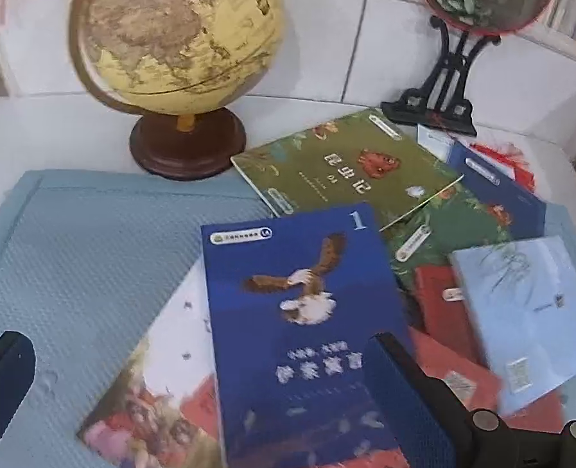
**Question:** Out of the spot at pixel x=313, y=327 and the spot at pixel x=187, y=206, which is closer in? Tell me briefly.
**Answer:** The nearer one is the spot at pixel x=313, y=327.

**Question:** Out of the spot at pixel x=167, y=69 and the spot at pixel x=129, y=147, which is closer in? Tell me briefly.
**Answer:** The nearer one is the spot at pixel x=167, y=69.

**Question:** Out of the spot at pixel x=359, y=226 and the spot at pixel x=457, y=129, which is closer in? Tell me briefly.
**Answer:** The nearer one is the spot at pixel x=359, y=226.

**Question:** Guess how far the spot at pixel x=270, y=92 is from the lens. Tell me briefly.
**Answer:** It's about 52.0 cm away.

